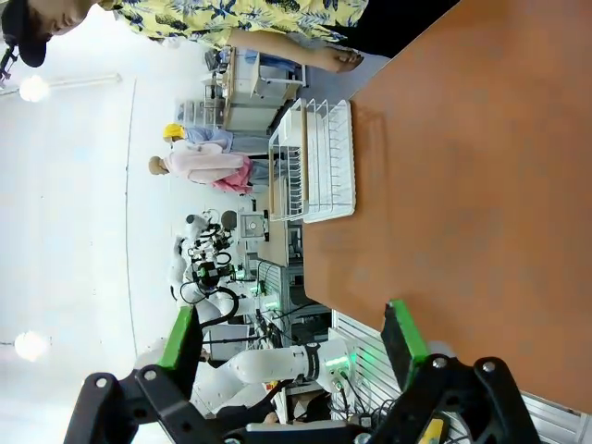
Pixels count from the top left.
Looking at the point at (70, 166) and the point at (384, 131), what sits nearer the lens is the point at (384, 131).
Looking at the point at (19, 204) and the point at (396, 387), what sits nearer the lens is the point at (396, 387).
The camera is separated from the point at (137, 184) by 16.6 ft.
The camera depth at the point at (31, 346) is 13.5 ft.
